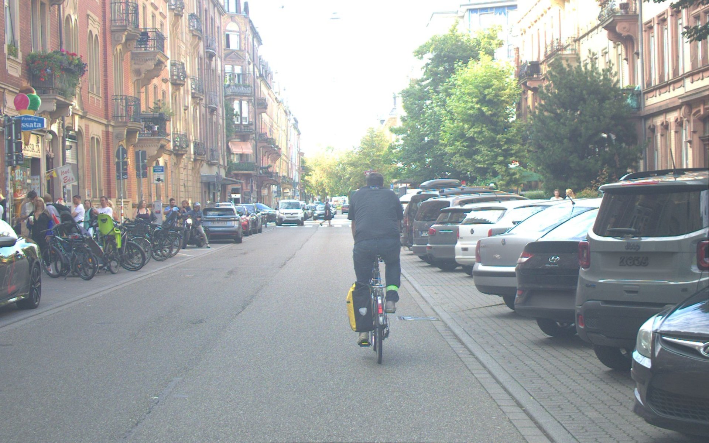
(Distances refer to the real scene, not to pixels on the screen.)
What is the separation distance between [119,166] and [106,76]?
345 cm

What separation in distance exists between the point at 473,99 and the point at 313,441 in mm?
59016

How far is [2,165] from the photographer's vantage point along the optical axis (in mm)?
30521

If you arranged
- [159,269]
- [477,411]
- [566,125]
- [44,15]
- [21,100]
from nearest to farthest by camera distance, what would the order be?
1. [477,411]
2. [159,269]
3. [21,100]
4. [44,15]
5. [566,125]

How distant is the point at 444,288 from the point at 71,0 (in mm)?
19452

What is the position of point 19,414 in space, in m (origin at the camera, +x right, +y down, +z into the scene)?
(-2.41, 1.42, 9.16)

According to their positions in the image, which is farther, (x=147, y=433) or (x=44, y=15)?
(x=44, y=15)

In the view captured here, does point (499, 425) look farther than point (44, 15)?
No

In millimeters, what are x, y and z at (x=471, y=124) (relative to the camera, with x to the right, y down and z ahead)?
(6356, -4896, 67342)

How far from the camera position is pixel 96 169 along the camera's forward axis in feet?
138

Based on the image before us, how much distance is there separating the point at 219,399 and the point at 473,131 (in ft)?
192

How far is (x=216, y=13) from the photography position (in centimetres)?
7992

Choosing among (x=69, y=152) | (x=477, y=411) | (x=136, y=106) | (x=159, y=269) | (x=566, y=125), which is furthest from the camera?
(x=136, y=106)

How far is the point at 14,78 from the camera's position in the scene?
32.0 meters

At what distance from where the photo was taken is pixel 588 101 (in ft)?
152

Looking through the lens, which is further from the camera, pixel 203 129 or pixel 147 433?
pixel 203 129

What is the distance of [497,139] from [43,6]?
35.8 metres

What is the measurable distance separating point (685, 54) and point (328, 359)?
33.7 metres

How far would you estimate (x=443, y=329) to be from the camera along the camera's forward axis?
51.2 feet

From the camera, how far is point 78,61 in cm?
3480

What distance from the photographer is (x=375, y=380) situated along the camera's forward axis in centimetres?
1106

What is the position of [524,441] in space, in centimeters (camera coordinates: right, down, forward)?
(111, 144, 819)

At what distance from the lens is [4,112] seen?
3061 cm
